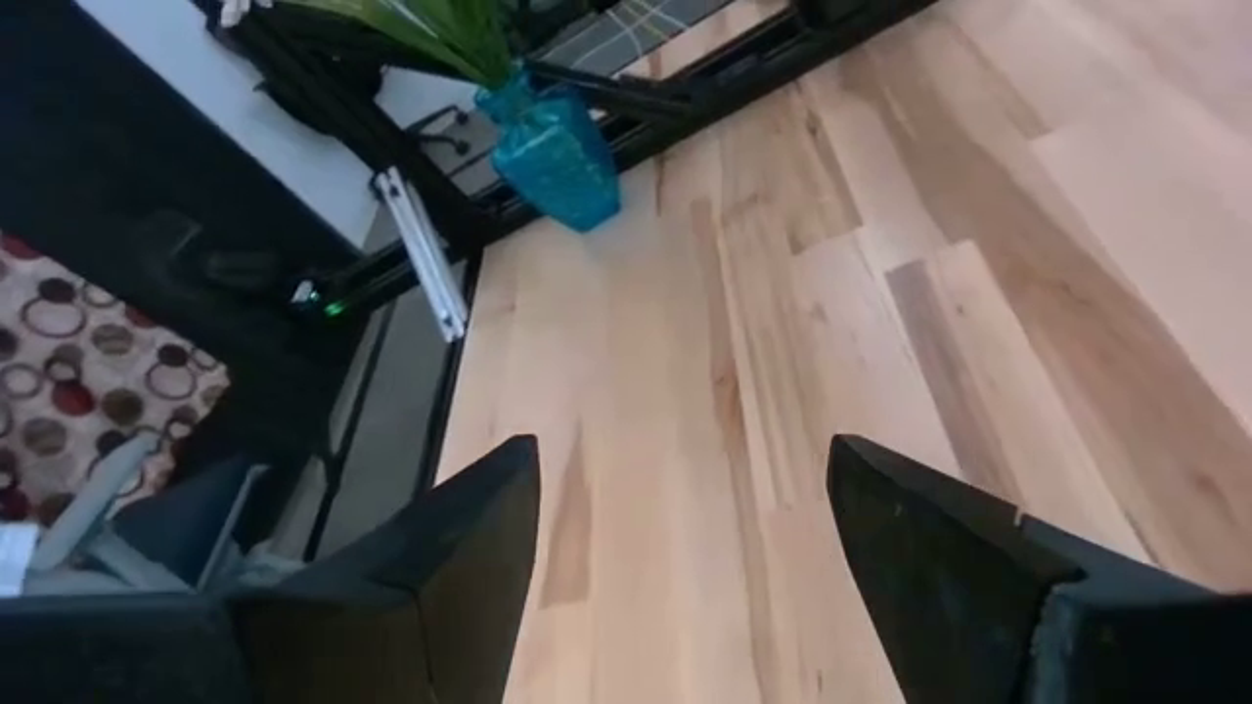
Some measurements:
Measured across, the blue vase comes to 81 millimeters.
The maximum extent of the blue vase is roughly 123 millimeters.
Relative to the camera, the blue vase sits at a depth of 461 millimeters.
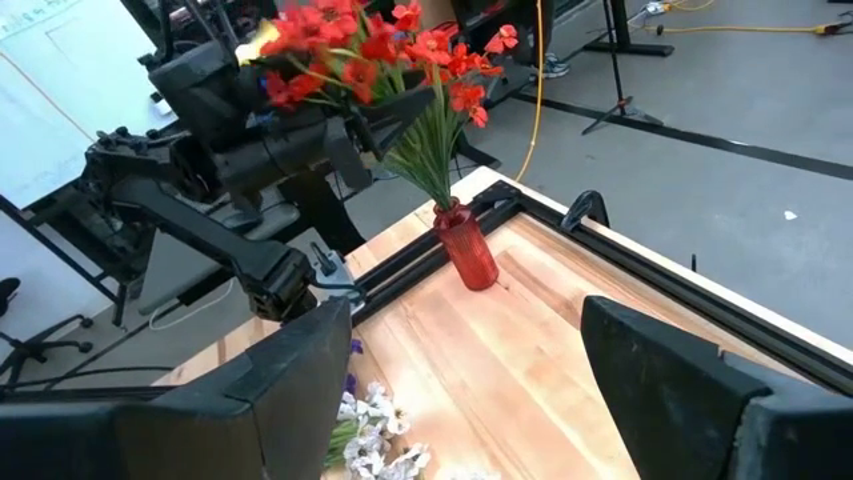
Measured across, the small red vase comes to 49 millimeters.
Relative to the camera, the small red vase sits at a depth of 532 millimeters.
